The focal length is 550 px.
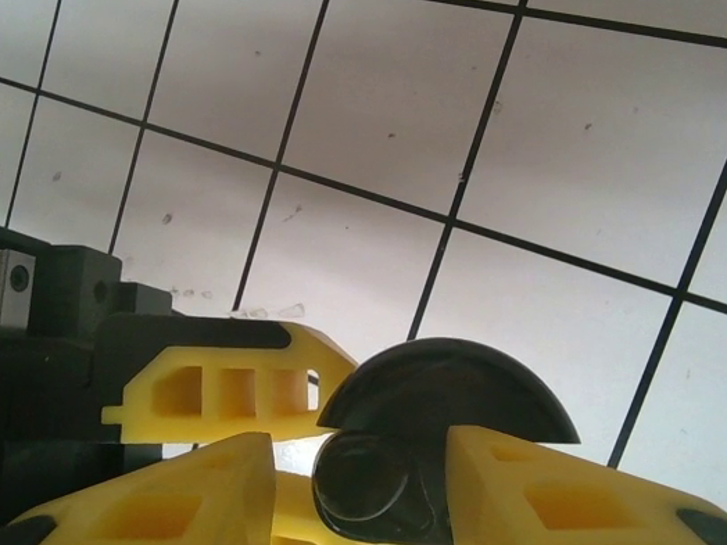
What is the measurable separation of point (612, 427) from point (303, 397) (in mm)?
170

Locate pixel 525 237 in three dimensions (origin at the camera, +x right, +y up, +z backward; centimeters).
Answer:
(7.2, 1.6, -24.8)

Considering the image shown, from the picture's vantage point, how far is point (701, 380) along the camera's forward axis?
0.734 ft

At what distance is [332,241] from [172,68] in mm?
148

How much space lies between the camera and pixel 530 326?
9.74 inches

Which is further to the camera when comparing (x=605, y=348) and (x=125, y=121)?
(x=125, y=121)

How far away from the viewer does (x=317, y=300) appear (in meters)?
0.29

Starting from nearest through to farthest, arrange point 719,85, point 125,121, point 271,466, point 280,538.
point 271,466, point 280,538, point 719,85, point 125,121

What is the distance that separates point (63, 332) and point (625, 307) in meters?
0.21

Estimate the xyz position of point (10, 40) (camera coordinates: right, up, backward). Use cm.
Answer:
(-25.0, 16.4, -37.1)

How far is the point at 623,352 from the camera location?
9.21 inches

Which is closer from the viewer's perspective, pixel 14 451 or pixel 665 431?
pixel 14 451

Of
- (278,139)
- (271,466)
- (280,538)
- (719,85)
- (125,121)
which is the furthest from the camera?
(125,121)

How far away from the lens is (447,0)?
0.26 metres

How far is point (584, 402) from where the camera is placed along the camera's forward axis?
0.24 metres

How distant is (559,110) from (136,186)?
243 millimetres

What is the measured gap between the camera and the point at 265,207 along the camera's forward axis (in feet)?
0.97

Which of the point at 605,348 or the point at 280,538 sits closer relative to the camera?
the point at 280,538

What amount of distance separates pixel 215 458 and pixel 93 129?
32.6cm

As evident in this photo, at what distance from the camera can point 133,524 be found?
7.1cm

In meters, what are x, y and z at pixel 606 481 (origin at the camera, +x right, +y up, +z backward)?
(0.031, -0.026, -0.071)

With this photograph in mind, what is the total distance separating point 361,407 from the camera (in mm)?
97

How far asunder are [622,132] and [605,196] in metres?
0.03
